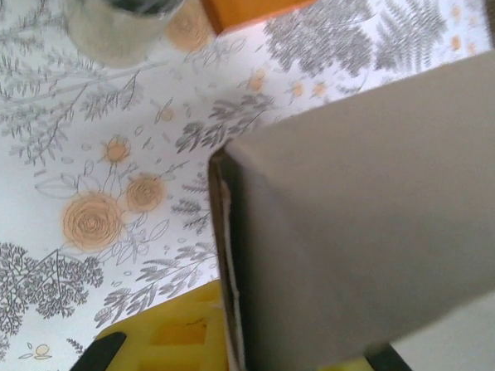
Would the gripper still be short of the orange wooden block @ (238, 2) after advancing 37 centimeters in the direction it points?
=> no
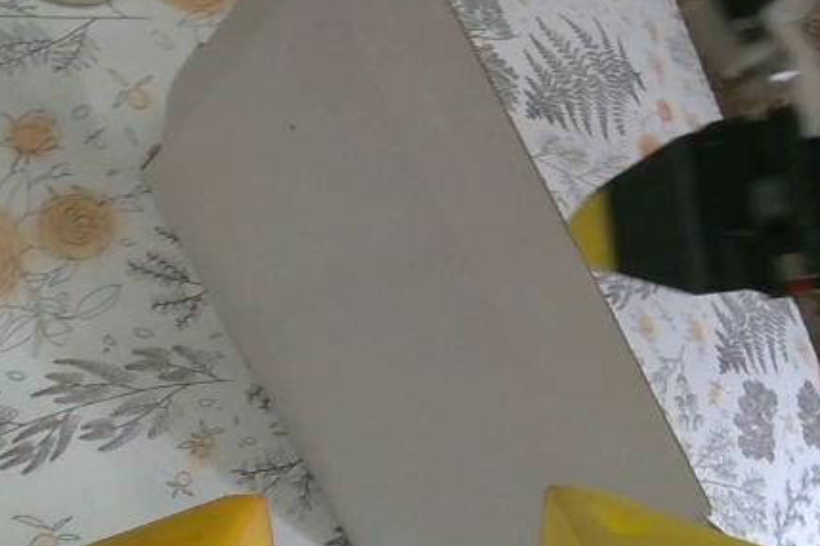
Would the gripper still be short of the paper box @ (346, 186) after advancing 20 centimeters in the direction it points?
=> no
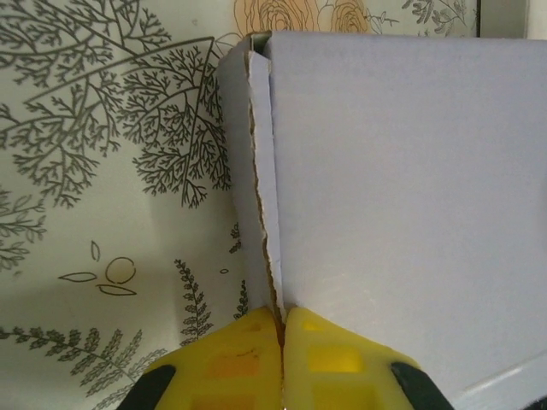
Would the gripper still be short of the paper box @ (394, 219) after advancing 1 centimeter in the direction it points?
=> yes
